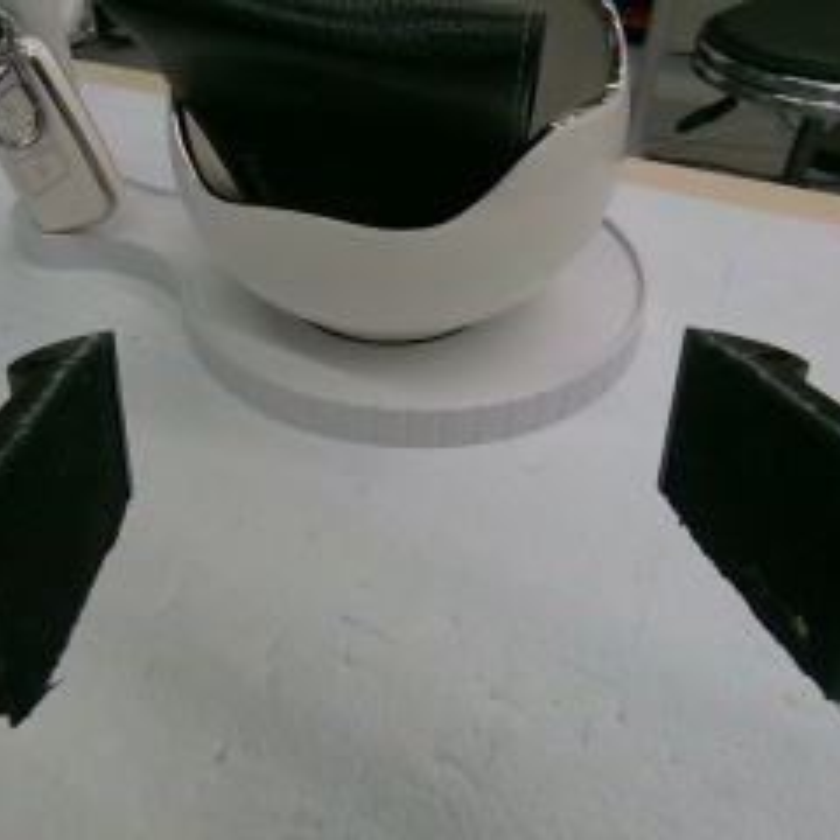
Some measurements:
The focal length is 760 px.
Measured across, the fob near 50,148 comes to 3.5 cm.
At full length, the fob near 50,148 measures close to 6.8 cm.
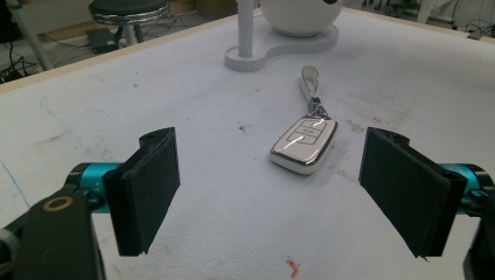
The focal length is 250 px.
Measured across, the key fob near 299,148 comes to 3.7 cm.
